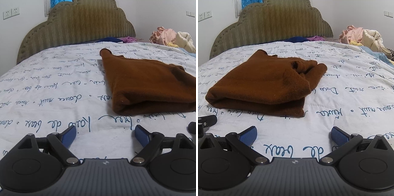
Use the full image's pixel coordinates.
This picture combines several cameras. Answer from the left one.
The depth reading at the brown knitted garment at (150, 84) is 17 centimetres.
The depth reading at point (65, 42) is 110 centimetres.
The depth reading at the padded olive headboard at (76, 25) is 110 centimetres.
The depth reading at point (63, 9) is 89 centimetres.
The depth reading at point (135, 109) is 16 centimetres.
